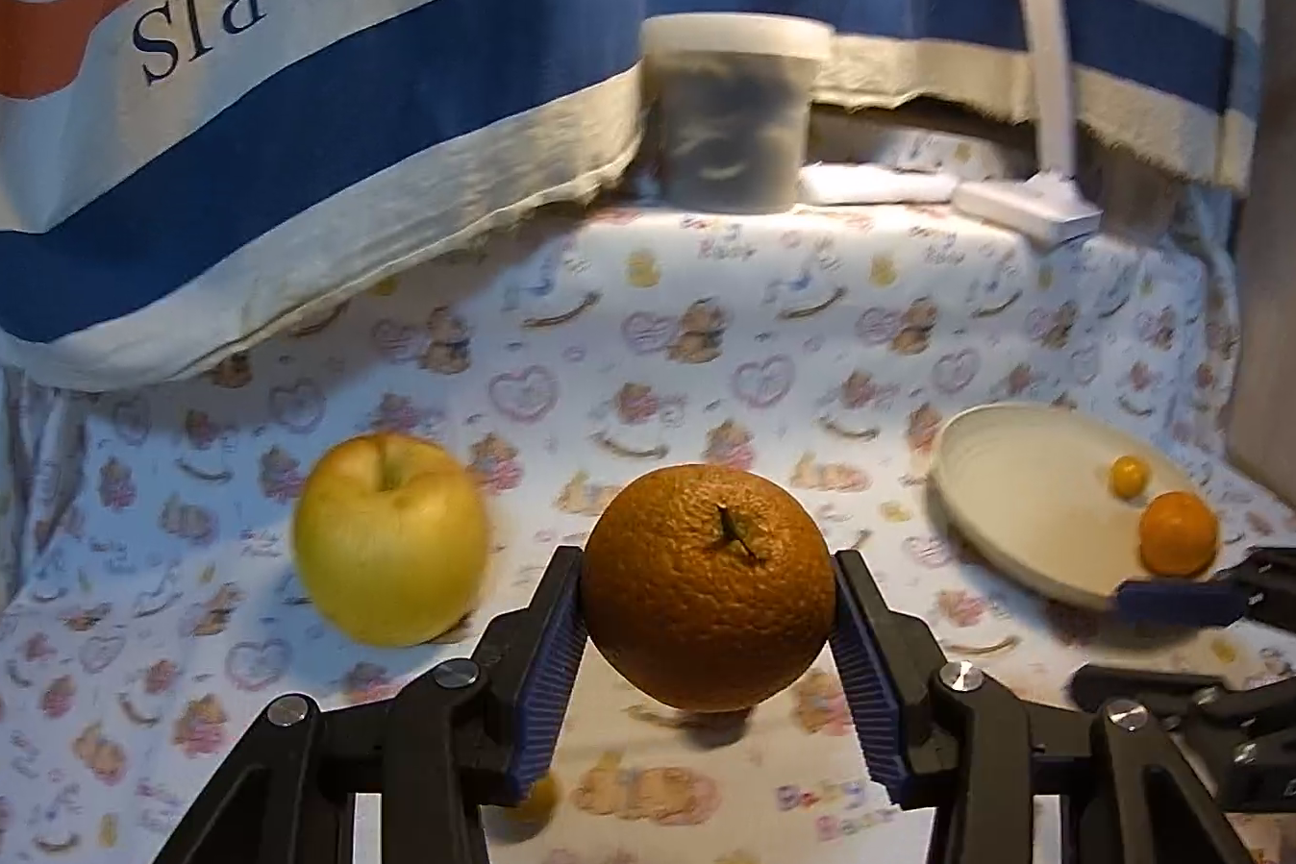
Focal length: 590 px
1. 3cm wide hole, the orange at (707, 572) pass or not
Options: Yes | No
No
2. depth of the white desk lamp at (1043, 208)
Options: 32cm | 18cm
32cm
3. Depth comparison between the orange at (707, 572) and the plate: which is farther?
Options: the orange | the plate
the plate
